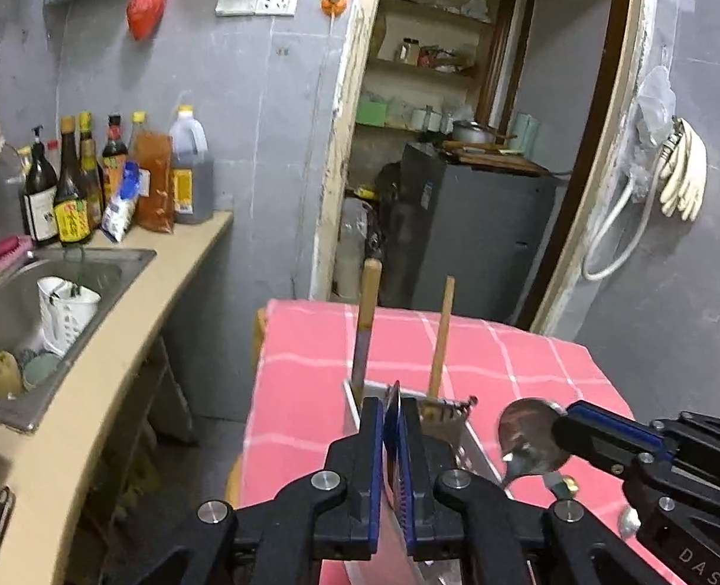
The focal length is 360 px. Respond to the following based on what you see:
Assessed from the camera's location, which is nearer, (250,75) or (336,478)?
(336,478)

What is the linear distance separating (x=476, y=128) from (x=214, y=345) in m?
1.320

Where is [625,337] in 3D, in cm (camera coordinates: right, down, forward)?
(74.7, 11.7, 82.5)

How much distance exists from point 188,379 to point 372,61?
184.1 centimetres

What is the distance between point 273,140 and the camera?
0.737 m

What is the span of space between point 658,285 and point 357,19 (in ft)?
3.176

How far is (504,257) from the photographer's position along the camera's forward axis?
4.407ft

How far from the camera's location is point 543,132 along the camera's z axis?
1.364m

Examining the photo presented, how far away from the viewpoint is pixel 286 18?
0.592 m

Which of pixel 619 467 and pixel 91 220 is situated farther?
pixel 91 220

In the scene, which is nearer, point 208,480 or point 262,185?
point 262,185

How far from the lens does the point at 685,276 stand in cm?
62.1

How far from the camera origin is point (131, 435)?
0.652 metres

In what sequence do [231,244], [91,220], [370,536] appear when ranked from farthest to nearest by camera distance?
1. [231,244]
2. [91,220]
3. [370,536]

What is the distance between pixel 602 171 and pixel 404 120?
4.355 feet

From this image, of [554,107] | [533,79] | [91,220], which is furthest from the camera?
[533,79]

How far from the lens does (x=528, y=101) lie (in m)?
1.479

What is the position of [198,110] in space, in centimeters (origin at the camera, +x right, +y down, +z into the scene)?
(-36.4, -40.5, 67.9)

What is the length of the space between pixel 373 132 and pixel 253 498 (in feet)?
6.702

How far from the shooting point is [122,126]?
0.663 m

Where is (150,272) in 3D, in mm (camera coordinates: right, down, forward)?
(-351, -38, 539)

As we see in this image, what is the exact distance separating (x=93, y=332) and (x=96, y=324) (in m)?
0.018

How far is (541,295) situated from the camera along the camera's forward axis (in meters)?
1.074
